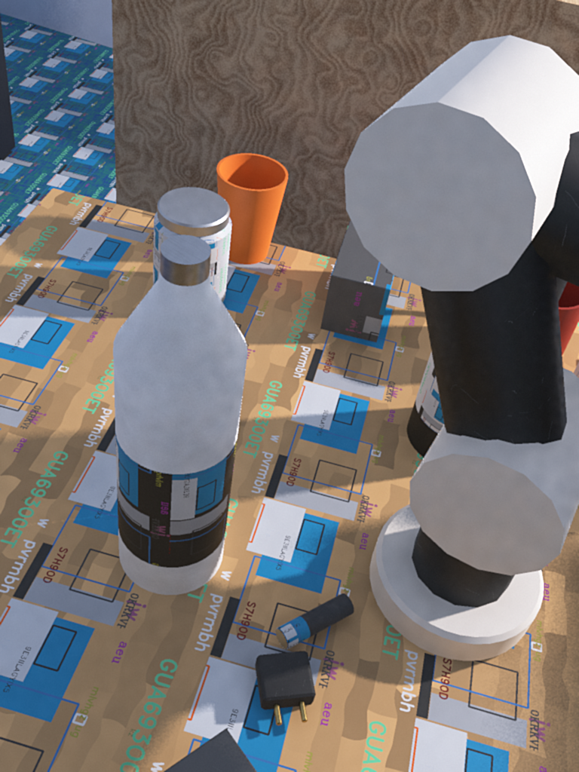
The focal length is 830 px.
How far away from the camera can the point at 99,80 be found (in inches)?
125.28

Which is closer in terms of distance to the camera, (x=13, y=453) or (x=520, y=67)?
(x=520, y=67)

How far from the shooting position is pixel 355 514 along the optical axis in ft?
2.488

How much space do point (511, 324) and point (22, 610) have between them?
432 millimetres

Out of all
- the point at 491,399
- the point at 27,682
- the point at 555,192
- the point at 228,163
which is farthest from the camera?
the point at 228,163

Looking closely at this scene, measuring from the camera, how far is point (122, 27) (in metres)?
1.155

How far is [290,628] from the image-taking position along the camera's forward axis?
64.7cm

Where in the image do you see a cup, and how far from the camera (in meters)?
(251, 203), 0.940 meters

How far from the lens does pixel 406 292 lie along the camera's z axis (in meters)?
1.012

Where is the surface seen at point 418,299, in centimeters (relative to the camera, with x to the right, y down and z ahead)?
(15.7, -10.5, 100.5)

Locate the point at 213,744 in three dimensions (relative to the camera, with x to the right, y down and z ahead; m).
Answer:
(-0.050, 0.237, 0.547)

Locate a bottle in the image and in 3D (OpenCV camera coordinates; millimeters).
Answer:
(176, 424), at (-73, 25, 533)

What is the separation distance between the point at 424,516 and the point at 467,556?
0.043 metres

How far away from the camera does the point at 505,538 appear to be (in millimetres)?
564

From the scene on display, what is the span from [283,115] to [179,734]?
871 mm

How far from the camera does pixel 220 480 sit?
59.9 centimetres

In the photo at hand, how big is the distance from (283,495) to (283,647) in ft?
0.500

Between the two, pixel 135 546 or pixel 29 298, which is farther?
pixel 29 298

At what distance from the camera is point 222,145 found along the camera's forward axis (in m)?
1.239
